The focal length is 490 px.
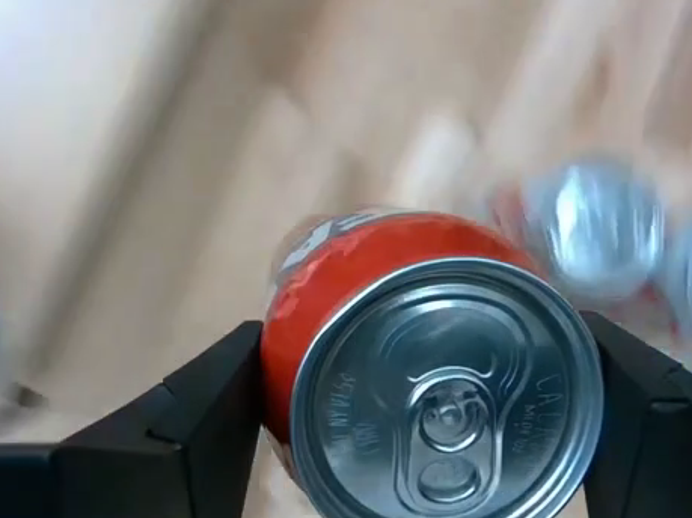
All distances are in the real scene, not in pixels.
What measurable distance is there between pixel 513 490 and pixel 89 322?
31.0 centimetres

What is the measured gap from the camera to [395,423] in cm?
8.2

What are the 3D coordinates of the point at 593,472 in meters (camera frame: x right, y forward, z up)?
(0.033, 0.066, -0.029)

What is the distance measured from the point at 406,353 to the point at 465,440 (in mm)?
18

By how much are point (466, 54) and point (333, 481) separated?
322 millimetres

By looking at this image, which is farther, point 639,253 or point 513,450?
point 639,253

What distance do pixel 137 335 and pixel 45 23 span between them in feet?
0.65

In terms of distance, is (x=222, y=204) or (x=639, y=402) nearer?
(x=639, y=402)

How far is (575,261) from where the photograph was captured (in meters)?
0.21

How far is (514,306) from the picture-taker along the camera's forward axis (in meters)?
0.08

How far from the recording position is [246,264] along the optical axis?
32.7 centimetres

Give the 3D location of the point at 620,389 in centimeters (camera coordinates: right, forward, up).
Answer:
(4.0, 7.2, -1.9)

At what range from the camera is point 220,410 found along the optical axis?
0.213 feet

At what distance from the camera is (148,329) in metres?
0.32

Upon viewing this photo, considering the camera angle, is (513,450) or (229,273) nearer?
(513,450)

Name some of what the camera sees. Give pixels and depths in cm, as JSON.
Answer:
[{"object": "red soda can", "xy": [454, 392], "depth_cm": 8.2}]

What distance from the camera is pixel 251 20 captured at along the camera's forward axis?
1.083ft

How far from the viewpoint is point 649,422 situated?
0.209 ft
